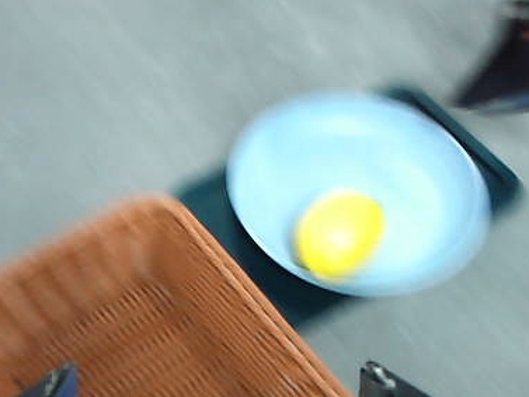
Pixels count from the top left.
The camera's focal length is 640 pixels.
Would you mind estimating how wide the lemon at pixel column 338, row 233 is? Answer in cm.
7.3cm

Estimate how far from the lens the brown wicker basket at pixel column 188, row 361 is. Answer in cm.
45.8cm

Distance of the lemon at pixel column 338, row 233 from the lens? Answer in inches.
18.7in

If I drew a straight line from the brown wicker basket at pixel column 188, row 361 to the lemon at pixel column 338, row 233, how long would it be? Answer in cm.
14.5cm

